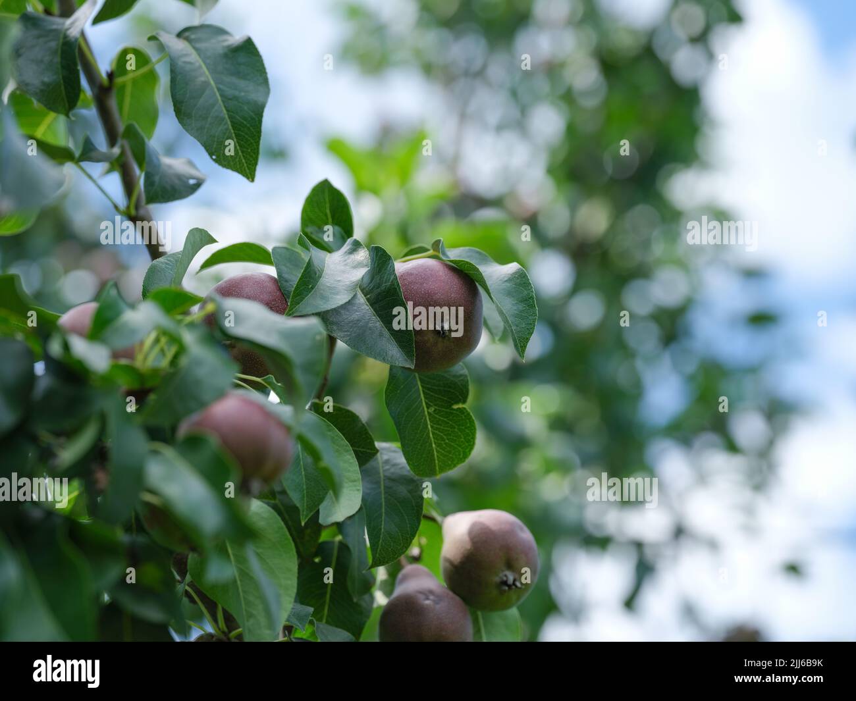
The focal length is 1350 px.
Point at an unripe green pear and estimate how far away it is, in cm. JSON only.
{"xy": [439, 296], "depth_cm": 68.3}
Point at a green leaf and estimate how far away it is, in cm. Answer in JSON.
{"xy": [219, 93], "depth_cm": 71.8}
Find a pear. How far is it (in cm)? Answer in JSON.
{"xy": [488, 558], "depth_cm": 75.3}
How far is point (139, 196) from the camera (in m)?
0.783
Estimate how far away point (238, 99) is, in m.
0.716
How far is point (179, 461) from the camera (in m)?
0.512
